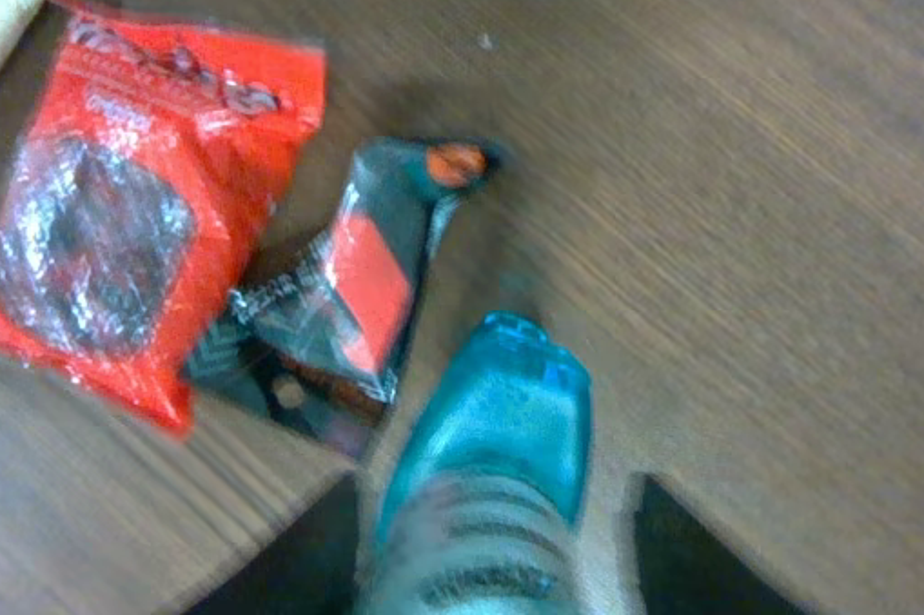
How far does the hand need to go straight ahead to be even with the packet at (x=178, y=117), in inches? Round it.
About 6 inches.
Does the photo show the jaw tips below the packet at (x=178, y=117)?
Yes.
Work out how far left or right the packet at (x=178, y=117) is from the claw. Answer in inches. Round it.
Left: 5 inches.
